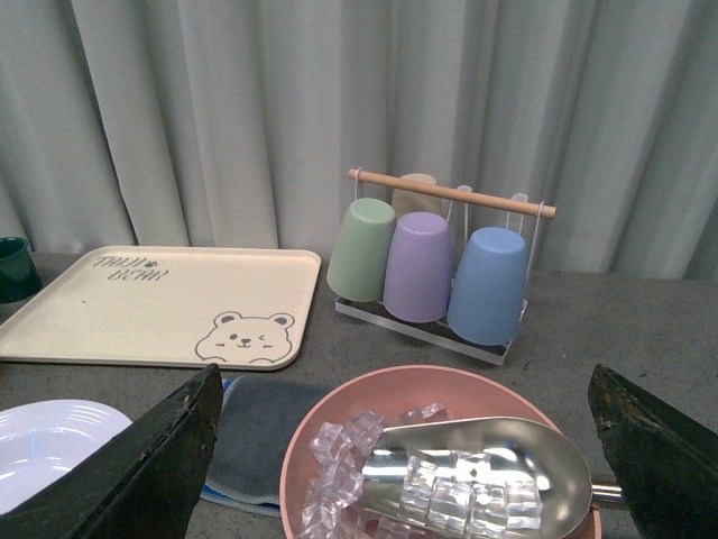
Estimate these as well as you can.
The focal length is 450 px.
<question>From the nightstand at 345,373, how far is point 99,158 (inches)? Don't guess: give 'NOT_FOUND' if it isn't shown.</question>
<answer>NOT_FOUND</answer>
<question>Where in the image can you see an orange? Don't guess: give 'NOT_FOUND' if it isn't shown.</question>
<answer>NOT_FOUND</answer>
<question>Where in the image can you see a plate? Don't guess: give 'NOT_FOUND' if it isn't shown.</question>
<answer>45,444</answer>
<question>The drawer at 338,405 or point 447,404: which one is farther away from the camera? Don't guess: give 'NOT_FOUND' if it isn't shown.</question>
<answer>NOT_FOUND</answer>
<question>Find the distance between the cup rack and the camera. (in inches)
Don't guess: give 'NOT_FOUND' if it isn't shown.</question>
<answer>About 20.7 inches.</answer>
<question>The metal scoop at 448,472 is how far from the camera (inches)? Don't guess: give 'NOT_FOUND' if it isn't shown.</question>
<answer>About 11.8 inches.</answer>
